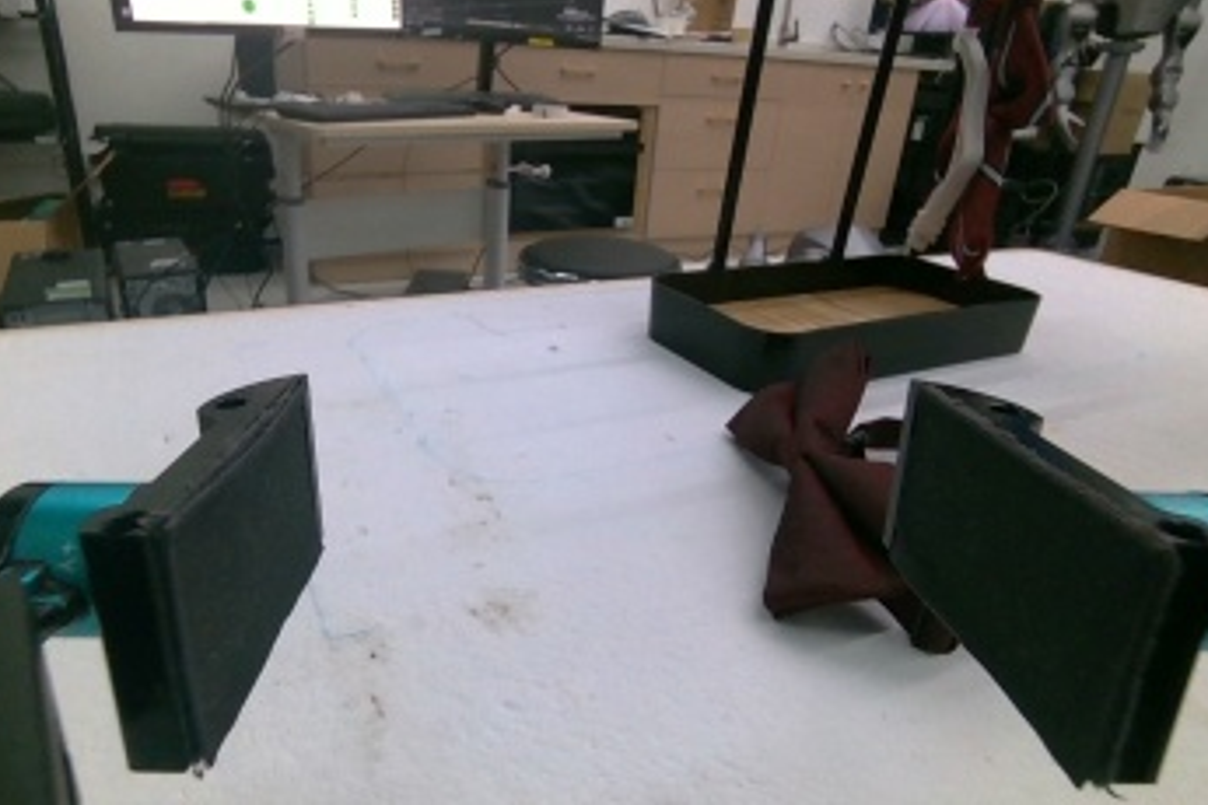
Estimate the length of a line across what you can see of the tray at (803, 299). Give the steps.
Physical span ≈ 20.1 cm
Edges: (653, 337), (1036, 303)
Span in the image = √((1036 - 653)² + (337 - 303)²) = 385 px
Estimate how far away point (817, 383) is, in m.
0.27
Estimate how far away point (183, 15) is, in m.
1.44
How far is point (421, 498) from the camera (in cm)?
24.9
